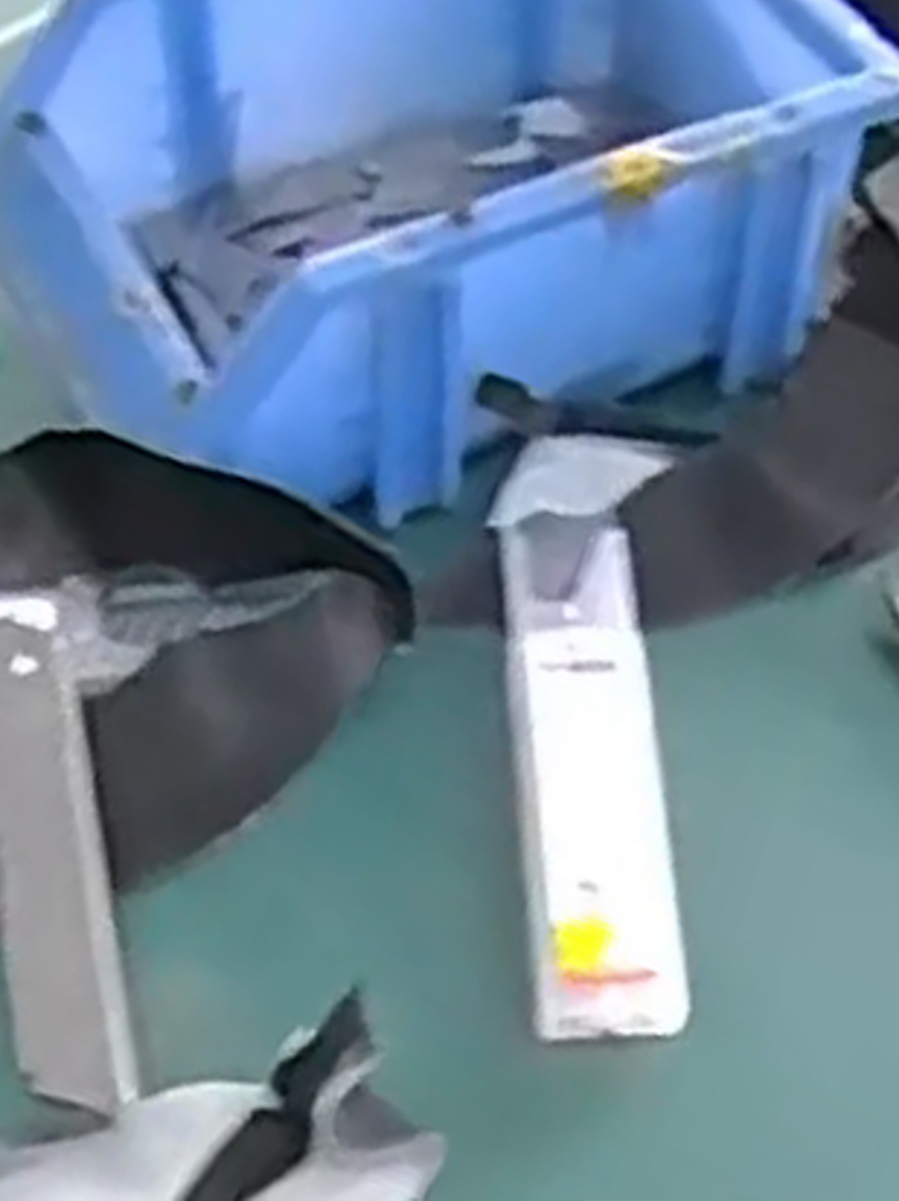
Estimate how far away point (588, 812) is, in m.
0.40
